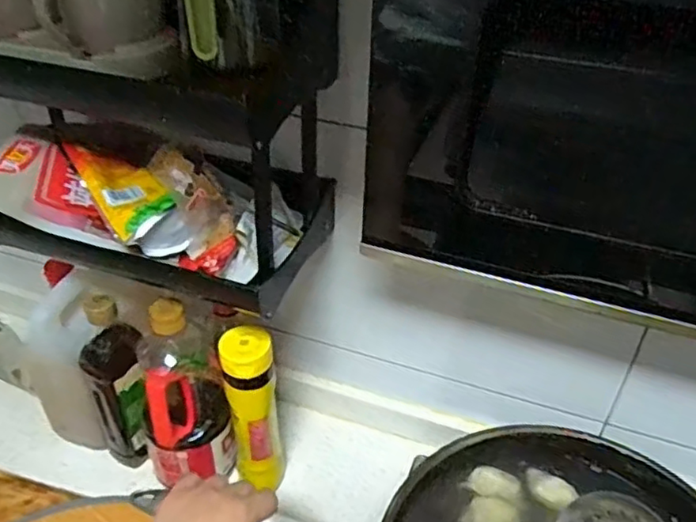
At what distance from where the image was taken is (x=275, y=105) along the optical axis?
51.9cm

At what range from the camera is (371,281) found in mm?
731

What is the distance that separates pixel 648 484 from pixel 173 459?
490 millimetres

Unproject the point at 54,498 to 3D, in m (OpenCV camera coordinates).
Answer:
(-0.340, 0.275, 0.727)

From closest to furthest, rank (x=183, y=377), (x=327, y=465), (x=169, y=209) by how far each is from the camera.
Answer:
(x=169, y=209)
(x=183, y=377)
(x=327, y=465)

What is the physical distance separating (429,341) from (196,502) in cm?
37.2

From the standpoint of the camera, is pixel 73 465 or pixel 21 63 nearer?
pixel 21 63

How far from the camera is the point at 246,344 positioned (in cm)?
64.2

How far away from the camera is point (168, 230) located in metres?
0.549

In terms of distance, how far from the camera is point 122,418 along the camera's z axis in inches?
28.48

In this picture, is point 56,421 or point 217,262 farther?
point 56,421

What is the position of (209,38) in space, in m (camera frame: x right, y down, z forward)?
(-0.091, -0.146, 0.412)

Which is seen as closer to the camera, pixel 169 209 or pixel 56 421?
pixel 169 209

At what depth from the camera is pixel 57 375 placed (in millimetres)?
753

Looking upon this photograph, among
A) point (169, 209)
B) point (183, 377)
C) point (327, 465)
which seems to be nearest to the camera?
point (169, 209)

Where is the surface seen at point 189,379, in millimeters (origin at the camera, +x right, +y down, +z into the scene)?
(-170, 126, 671)

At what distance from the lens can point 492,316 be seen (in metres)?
0.754

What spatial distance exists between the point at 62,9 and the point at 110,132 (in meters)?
0.139

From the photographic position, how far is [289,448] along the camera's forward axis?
0.789 metres

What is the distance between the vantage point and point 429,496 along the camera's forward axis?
582 mm

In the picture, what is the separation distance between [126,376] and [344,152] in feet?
1.135

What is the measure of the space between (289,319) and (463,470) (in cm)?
26.8

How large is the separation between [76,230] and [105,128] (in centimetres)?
11.9
